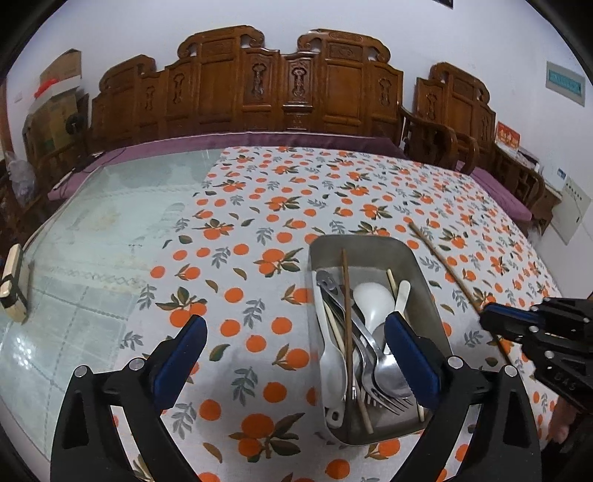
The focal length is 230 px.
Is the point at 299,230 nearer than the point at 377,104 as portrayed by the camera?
Yes

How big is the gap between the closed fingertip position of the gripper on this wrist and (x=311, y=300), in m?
0.119

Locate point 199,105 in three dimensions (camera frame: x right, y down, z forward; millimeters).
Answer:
(-556, -840, 1025)

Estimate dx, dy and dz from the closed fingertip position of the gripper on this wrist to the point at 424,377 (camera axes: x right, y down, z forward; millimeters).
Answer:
(50, 13, -63)

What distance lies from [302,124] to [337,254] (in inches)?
42.65

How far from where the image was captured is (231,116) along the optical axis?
3.516 ft

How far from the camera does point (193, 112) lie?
1.042 m

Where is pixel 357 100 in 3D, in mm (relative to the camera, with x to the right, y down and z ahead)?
(341, -840, 1024)

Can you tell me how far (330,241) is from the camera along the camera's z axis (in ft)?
0.844

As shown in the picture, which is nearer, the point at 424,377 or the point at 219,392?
the point at 424,377

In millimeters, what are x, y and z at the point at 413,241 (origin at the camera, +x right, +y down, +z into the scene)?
(192, -18, 338)

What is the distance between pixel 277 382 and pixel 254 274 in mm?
135

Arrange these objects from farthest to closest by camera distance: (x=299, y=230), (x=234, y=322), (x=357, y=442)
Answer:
(x=299, y=230)
(x=234, y=322)
(x=357, y=442)

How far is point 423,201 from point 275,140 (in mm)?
776

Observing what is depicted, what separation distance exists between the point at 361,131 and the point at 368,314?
1194 mm

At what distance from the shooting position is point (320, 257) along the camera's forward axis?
26.8cm

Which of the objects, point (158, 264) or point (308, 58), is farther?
point (308, 58)

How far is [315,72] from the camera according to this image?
0.950 m

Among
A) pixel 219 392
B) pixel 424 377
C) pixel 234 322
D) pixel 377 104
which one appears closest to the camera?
pixel 424 377

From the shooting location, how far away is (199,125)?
108.4 centimetres

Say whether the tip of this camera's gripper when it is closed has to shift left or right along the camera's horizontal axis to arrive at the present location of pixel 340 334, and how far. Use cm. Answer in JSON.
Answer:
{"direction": "right", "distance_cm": 4.5}

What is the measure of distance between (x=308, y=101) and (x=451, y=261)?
44.15 inches

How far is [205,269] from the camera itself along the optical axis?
0.278 m

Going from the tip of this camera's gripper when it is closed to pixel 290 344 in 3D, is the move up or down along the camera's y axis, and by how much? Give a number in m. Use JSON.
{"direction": "down", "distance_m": 0.058}

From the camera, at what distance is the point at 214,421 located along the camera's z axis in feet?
0.500

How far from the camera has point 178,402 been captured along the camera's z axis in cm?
15.9

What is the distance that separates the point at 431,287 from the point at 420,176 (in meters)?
0.405
